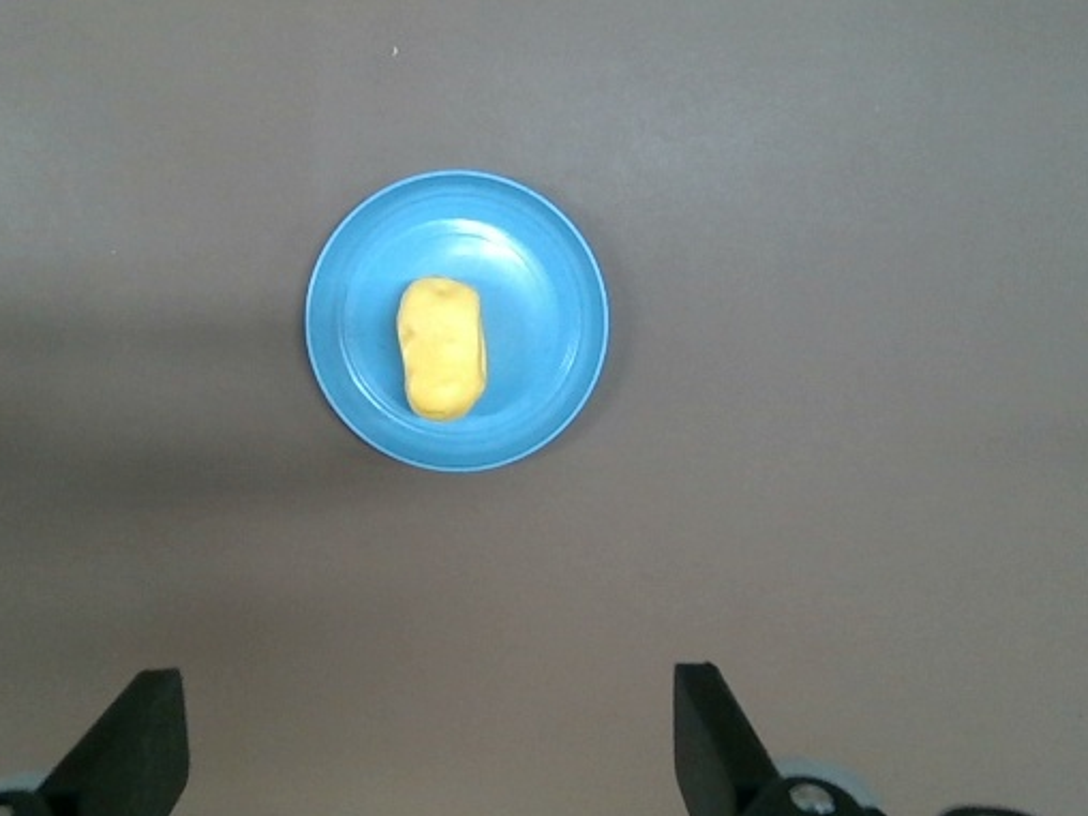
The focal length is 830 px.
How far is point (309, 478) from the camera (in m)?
0.582
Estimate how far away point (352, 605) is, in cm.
60.0
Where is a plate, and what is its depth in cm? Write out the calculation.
Pixel: (545, 324)
Opposite edges: (305, 322), (609, 322)
Size in pixels = 609 - 305 = 304 px
Actual size: about 19.8 cm
Depth = focal length * actual size / size in pixels = 830 * 19.8 / 304 = 54.1 cm
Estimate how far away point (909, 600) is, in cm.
59.8
